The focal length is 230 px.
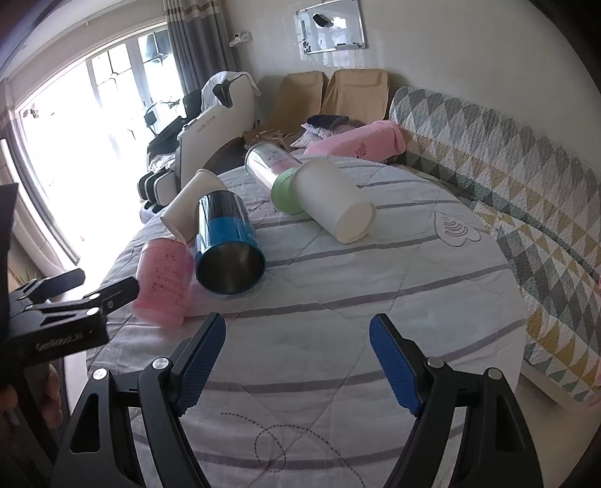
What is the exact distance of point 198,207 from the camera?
0.248 metres

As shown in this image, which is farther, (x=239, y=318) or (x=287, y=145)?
(x=287, y=145)

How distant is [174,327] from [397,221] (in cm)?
26.9

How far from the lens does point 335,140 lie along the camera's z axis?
2.898 feet

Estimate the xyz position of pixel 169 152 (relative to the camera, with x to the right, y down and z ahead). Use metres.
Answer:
(-1.110, -0.902, 1.643)

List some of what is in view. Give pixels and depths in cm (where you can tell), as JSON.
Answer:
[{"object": "quilted sofa", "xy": [507, 158]}, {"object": "blue-and-black metal cup", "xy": [227, 250], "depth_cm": 19.4}, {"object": "pink towel", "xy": [357, 145], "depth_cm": 90.1}]

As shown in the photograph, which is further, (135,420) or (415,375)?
(135,420)

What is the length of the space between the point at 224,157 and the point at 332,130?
2.904 feet

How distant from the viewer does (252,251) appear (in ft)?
0.669

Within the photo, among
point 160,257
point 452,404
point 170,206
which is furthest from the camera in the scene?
point 170,206

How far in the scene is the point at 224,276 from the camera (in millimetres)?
206

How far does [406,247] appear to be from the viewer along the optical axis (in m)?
0.224

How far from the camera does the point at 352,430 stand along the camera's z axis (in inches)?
4.65

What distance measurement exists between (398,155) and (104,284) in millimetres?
1325

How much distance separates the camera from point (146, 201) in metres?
1.641

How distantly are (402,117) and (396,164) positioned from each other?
0.271m

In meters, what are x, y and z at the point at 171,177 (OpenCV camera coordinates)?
(-0.890, -0.554, 1.397)

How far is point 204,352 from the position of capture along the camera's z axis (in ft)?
0.278
